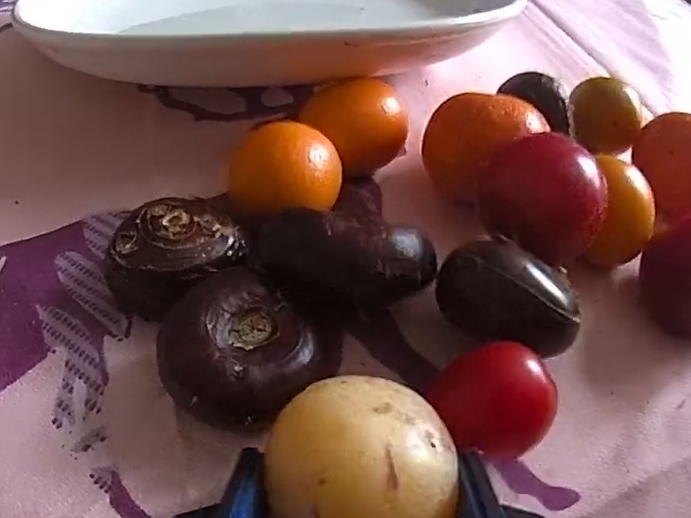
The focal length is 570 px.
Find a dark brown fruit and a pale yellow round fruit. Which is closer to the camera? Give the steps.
Dark brown fruit: at (496, 290), depth ≈ 14.0 cm
Pale yellow round fruit: at (362, 461), depth ≈ 10.3 cm
Compare the depths: 10.3 < 14.0
Answer: pale yellow round fruit
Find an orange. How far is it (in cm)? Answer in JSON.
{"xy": [470, 126], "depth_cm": 17.8}
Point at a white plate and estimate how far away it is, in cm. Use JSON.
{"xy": [238, 5], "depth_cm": 28.1}
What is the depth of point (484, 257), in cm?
14.3
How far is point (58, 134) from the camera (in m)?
0.207
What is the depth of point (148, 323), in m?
0.157
